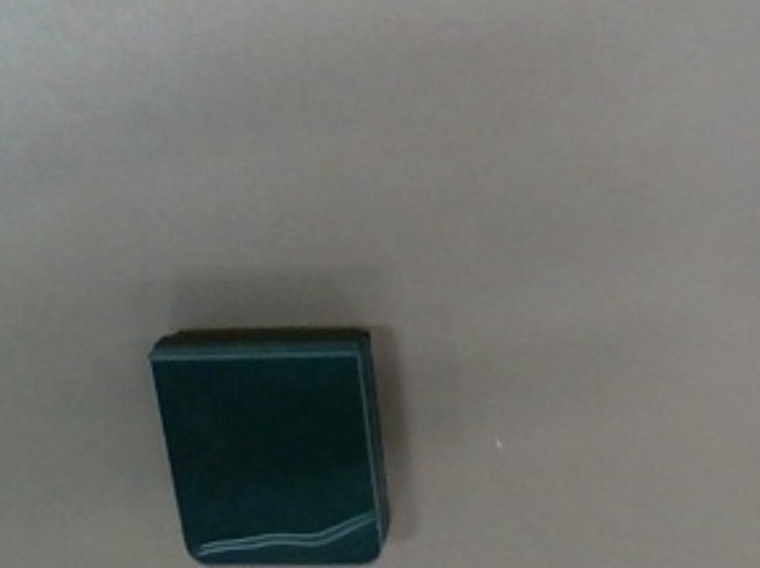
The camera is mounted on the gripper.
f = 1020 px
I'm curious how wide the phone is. Roughly 0.072 meters.
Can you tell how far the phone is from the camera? Roughly 0.336 meters.
